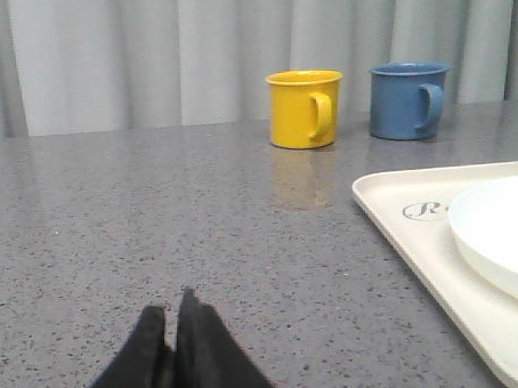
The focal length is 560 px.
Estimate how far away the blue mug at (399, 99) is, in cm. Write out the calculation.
Actual span ≈ 6.9 cm
Edges: (371, 99), (443, 101)
Span in the image = √((443 − 371)² + (101 − 99)²) = 72 px
Distance = focal length × actual span ÷ span in the image = 560 × 6.9 ÷ 72 = 53.7 cm
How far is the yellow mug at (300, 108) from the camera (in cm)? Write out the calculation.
Actual span ≈ 6.7 cm
Edges: (270, 108), (337, 108)
Span in the image = 337 − 270 = 67 px
Distance = focal length × actual span ÷ span in the image = 560 × 6.7 ÷ 67 = 56.0 cm
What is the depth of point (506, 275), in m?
0.28
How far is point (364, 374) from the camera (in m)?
0.24
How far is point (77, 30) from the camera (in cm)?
68.2
